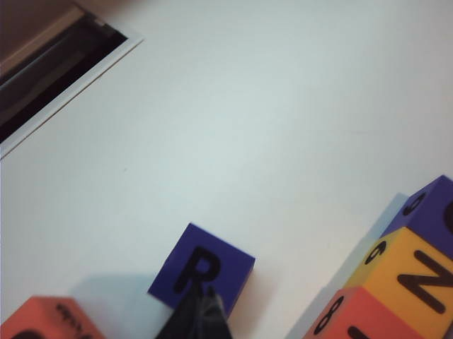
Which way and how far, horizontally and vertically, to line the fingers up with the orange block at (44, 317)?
Left 10.5 centimetres, down 9.3 centimetres
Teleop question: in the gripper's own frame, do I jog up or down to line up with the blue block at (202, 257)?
Down
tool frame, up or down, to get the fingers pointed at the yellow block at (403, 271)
Down
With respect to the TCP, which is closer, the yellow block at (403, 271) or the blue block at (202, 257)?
The blue block
